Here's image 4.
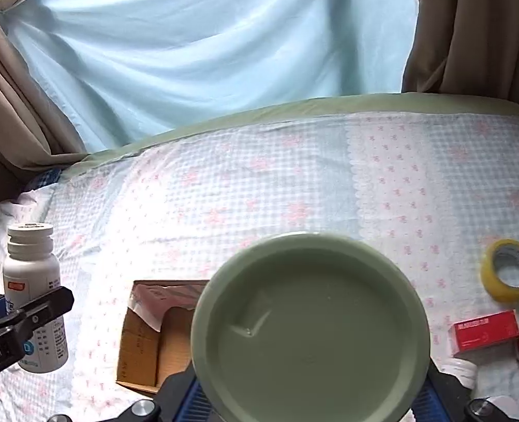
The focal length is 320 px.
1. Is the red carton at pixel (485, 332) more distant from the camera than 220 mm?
Yep
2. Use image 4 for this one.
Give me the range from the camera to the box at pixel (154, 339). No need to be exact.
About 494 mm.
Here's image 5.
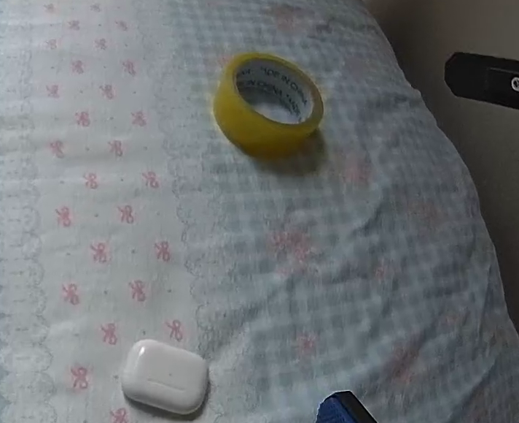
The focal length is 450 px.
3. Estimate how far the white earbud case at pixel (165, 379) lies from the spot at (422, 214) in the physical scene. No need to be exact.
approx 306 mm
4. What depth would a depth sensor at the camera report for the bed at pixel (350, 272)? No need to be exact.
The bed at pixel (350, 272) sits about 379 mm away.
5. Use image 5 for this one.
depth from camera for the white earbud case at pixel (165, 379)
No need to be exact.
The white earbud case at pixel (165, 379) sits about 275 mm away.
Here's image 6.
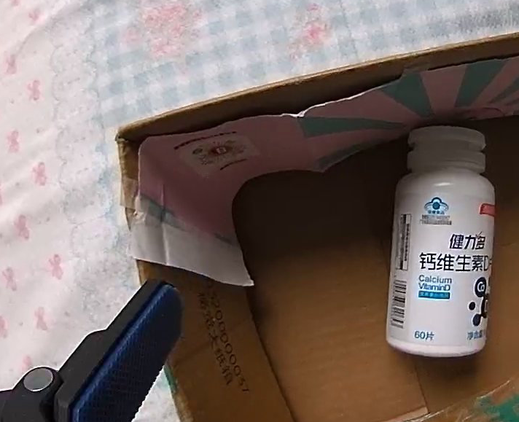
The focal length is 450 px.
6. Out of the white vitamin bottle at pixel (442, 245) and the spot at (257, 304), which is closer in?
The white vitamin bottle at pixel (442, 245), I think.
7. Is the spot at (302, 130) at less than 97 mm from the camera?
Nope
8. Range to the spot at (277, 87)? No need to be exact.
The depth is 143 mm.
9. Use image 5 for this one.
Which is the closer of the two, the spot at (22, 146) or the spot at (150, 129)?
Going with the spot at (22, 146).
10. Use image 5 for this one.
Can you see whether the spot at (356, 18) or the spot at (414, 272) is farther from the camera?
Looks like the spot at (356, 18).
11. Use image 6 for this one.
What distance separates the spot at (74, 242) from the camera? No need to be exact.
265 mm.
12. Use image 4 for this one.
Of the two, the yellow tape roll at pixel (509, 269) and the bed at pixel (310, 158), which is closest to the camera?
Going with the yellow tape roll.
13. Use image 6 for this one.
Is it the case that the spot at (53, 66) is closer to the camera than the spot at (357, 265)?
Nope
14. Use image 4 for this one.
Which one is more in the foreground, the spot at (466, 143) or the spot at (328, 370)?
The nearer one is the spot at (328, 370).
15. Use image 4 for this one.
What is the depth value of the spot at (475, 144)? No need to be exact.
It's 548 mm away.
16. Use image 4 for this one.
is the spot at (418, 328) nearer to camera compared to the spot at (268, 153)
Yep
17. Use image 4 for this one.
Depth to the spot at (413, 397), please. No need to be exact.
71 mm or so.
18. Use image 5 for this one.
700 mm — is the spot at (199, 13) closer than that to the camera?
Yep
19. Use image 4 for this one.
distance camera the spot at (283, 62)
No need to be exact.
Roughly 912 mm from the viewpoint.
